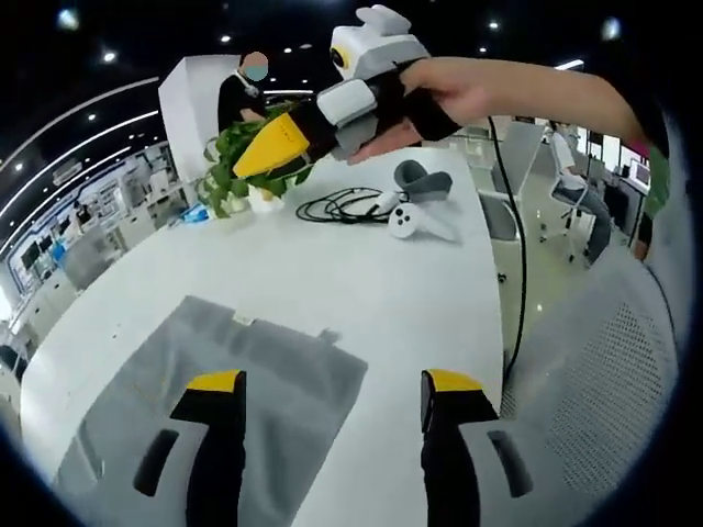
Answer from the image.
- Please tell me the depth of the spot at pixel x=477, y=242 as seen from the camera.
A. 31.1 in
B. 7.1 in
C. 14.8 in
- C
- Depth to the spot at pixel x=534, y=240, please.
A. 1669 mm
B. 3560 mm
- A
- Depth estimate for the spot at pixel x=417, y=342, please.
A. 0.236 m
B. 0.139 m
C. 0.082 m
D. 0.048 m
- A
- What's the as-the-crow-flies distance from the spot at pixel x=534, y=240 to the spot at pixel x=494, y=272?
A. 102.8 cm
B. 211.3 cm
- B
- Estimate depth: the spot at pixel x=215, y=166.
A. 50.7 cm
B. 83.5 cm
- A
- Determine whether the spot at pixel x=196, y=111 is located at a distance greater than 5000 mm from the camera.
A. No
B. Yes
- A
